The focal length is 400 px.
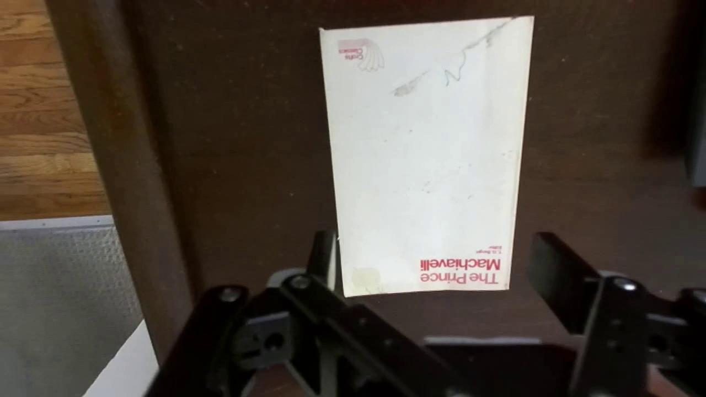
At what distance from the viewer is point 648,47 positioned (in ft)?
0.79

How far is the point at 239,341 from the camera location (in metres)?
0.10

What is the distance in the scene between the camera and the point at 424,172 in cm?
27.7

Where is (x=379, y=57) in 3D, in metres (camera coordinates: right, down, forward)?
(0.014, -0.088, 0.249)

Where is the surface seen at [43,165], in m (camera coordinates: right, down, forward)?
(-0.815, -0.090, 1.057)

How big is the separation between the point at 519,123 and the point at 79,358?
1.55m

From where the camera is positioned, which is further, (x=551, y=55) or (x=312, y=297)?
(x=551, y=55)

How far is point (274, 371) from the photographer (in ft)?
1.11

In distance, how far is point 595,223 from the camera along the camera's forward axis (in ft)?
0.94

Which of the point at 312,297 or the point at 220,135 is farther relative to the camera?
the point at 220,135

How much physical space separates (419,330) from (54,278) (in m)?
1.27

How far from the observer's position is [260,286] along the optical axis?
32.2cm

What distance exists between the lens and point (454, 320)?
12.89 inches

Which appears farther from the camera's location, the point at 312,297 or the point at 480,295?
the point at 480,295

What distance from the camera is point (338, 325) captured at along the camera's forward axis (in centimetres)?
9.2

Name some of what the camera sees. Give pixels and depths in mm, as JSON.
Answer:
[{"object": "book", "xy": [418, 154], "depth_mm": 272}]

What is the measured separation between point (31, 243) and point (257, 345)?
4.459 ft

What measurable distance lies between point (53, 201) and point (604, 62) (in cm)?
129.8
